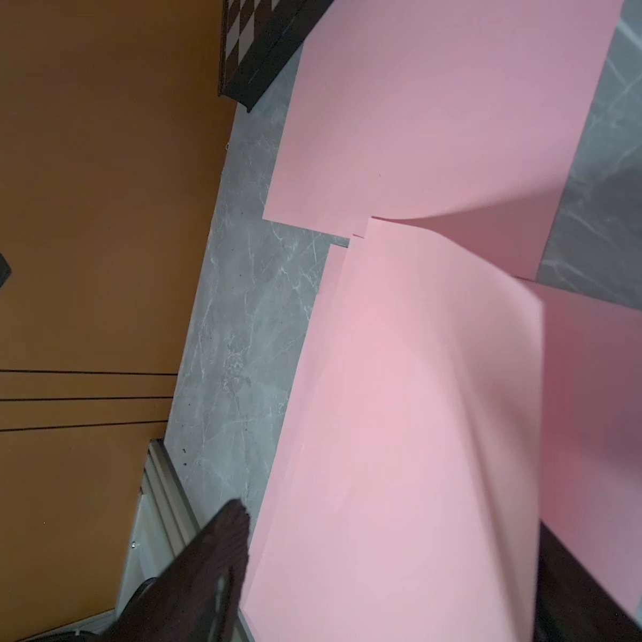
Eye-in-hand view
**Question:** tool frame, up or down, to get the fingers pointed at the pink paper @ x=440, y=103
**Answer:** up

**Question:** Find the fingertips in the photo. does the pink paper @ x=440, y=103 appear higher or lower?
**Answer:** higher

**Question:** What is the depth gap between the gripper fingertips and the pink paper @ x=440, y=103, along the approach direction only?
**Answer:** 8 inches

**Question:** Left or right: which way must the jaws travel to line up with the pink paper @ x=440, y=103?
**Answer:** right

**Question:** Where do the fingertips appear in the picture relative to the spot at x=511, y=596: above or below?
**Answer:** above

